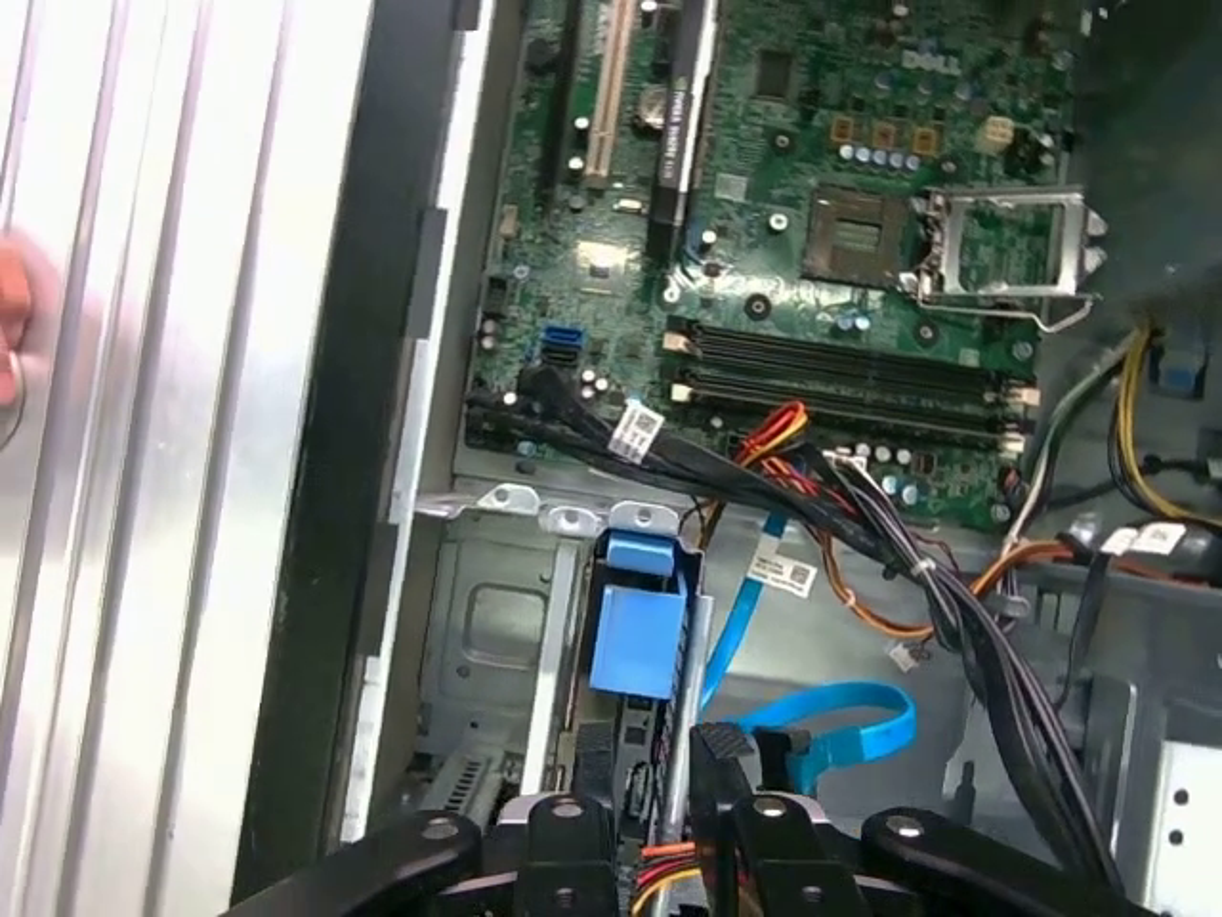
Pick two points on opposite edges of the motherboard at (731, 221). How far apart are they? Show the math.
Actual size ≈ 24.4 cm
Edges: (503, 184), (1076, 278)
Apparent size = sqrt((1076 - 503)^2 + (278 - 184)^2) = 581 px
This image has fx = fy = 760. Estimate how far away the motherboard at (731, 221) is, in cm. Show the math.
Depth = focal length * actual size / apparent size = 760 * 24.4 / 581 = 31.9 cm
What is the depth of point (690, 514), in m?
0.284
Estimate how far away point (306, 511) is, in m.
0.174
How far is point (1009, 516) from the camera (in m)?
0.328
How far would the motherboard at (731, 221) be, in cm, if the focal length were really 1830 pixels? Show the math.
Depth = focal length * actual size / apparent size = 1830 * 24.4 / 581 = 76.9 cm
